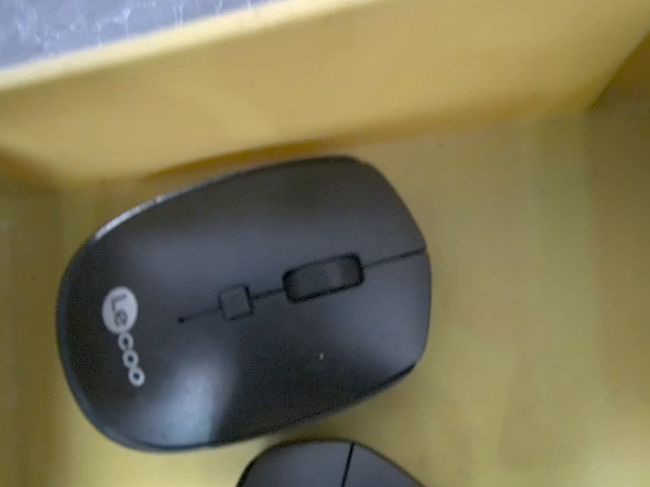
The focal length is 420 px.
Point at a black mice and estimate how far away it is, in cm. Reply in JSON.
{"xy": [245, 299], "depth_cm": 9.6}
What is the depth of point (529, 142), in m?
0.106
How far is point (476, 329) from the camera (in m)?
0.109
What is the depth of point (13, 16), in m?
0.155
